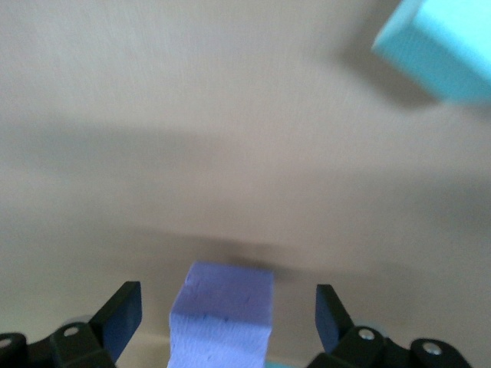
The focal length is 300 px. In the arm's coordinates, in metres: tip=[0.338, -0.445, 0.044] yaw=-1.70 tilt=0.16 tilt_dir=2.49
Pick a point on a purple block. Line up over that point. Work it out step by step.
Purple block: at (222, 310)
Spot straight below the gripper: (237, 264)
Offset right in the image ≈ -0.004 m
Offset up in the image ≈ -0.007 m
Image right, in the arm's axes = (cos(yaw), sin(yaw)) = (cos(-1.70), sin(-1.70)) = (-0.129, -0.992)
Image up, in the arm's axes = (-sin(yaw), cos(yaw)) = (0.992, -0.129)
Move = offset right × image right + offset up × image up = -0.004 × (-0.129, -0.992) + (-0.007) × (0.992, -0.129) = (-0.006, 0.005) m
Goal = tip + move = (0.338, -0.445) + (-0.006, 0.005) = (0.332, -0.440) m
Distance to move = √((-0.006)² + 0.005²) = 0.008 m
Lined up to begin with (within 0.02 m)? 0.008 < 0.02, so yes
